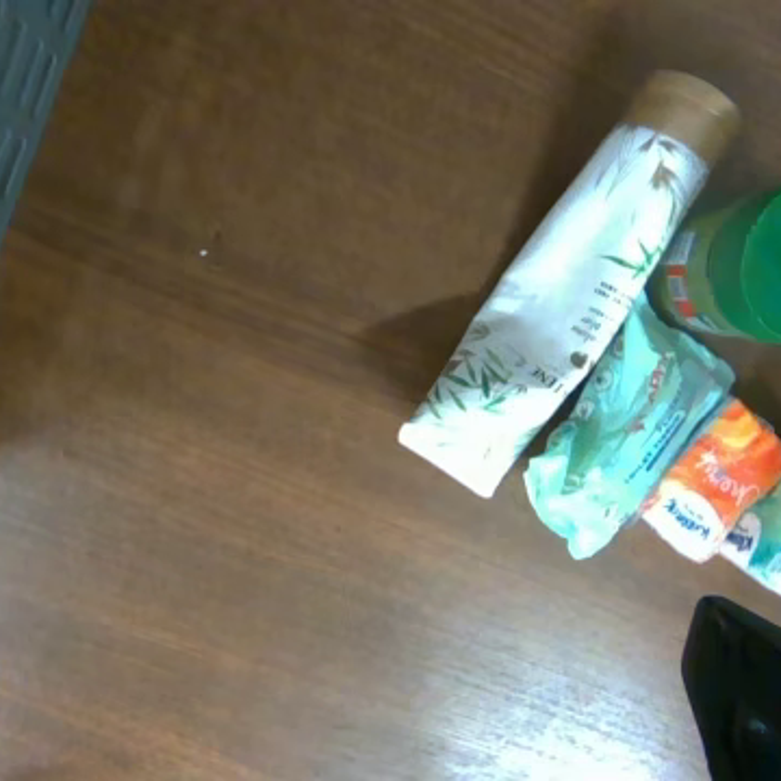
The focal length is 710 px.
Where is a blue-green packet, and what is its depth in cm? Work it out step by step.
Pixel: (656, 389)
Endpoints: (545, 523), (689, 338)
Size in pixels = √((689 − 545)² + (523 − 338)²) = 234 px
Real size ≈ 11.7 cm
Distance = focal length × real size / size in pixels = 710 × 11.7 / 234 = 35.5 cm
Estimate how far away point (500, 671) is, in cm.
39.4
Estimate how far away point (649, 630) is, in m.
0.394
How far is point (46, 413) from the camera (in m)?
0.363
